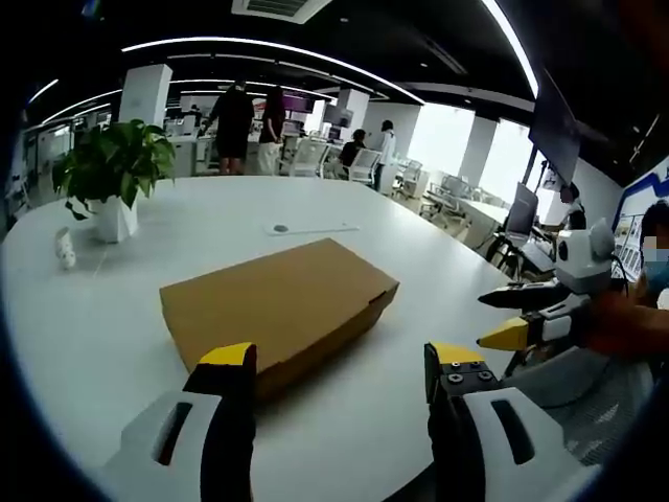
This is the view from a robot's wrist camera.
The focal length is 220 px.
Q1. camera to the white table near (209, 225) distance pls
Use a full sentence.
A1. The distance from the camera to the white table near (209, 225) is 50.9 centimeters.

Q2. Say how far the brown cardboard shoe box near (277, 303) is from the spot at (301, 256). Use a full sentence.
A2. The distance separating the brown cardboard shoe box near (277, 303) and the spot at (301, 256) is roughly 10.5 centimeters.

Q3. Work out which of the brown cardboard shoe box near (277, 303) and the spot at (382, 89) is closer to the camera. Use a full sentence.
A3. In this photo, of the brown cardboard shoe box near (277, 303) and the spot at (382, 89), the one closer to the camera is the brown cardboard shoe box near (277, 303).

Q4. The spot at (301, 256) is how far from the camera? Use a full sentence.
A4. The spot at (301, 256) lies at roughly 32.6 centimeters from the camera.

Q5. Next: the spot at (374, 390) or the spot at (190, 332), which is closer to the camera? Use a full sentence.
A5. Between the spot at (374, 390) and the spot at (190, 332), the one more in the foreground is the spot at (190, 332).

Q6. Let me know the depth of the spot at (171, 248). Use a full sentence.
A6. The distance from the camera to the spot at (171, 248) is 38.8 centimeters.

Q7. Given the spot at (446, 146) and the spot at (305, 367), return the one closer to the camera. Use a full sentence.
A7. Between the spot at (446, 146) and the spot at (305, 367), the one more in the foreground is the spot at (305, 367).

